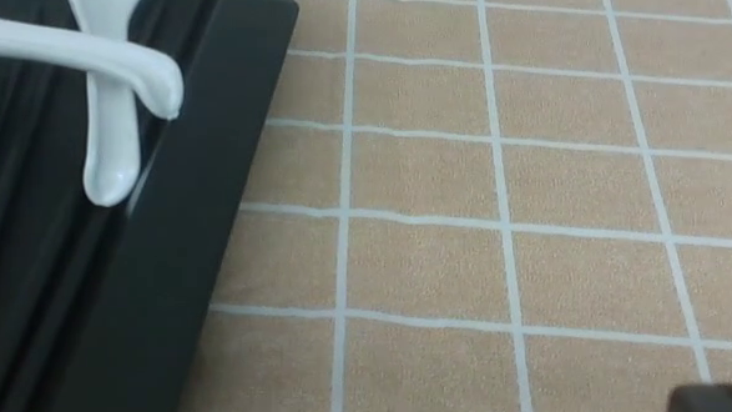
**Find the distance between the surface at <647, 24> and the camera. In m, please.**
About 0.412 m

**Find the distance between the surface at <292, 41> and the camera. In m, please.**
About 0.386 m

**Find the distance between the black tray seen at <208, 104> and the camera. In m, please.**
About 0.324 m

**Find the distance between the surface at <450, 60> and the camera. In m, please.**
About 0.386 m

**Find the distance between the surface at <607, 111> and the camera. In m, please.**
About 0.374 m

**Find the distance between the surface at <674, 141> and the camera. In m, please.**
About 0.365 m

